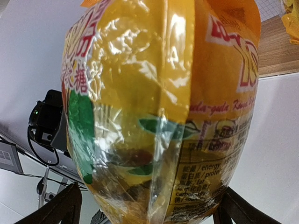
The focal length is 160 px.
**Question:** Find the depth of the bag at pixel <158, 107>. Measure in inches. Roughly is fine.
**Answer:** 2in.

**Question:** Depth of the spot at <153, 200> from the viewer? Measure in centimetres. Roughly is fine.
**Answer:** 6cm.

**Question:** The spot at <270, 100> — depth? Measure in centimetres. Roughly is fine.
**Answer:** 24cm.

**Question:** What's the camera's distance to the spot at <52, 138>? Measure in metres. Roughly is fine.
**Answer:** 0.15m.

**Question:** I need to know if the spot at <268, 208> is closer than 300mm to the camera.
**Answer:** Yes.

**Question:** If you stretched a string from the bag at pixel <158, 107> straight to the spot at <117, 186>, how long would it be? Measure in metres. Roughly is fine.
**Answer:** 0.04m.

